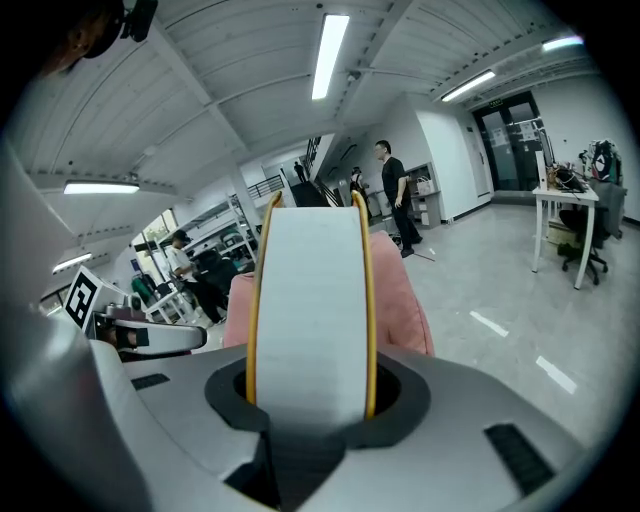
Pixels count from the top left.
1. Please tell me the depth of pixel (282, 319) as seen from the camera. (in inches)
approx. 2.6 in
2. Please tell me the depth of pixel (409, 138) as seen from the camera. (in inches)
approx. 92.4 in
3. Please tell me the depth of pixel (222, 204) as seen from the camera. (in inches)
approx. 94.3 in
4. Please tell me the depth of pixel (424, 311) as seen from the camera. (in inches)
approx. 43.9 in
